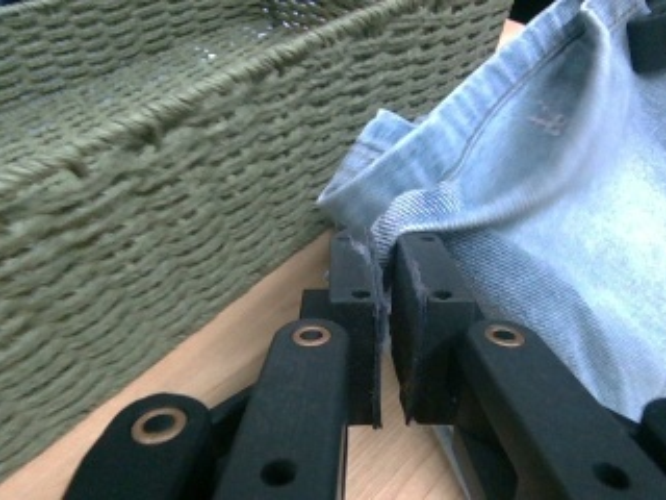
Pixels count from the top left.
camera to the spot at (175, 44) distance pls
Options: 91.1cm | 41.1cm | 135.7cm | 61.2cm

41.1cm

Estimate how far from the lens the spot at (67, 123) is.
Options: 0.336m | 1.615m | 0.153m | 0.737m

0.336m

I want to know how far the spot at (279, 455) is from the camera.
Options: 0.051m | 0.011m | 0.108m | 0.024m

0.051m

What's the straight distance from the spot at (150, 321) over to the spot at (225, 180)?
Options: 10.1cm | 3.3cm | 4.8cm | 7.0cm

7.0cm

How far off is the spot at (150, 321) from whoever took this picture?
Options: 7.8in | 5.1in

7.8in

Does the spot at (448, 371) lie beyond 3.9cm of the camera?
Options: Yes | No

Yes

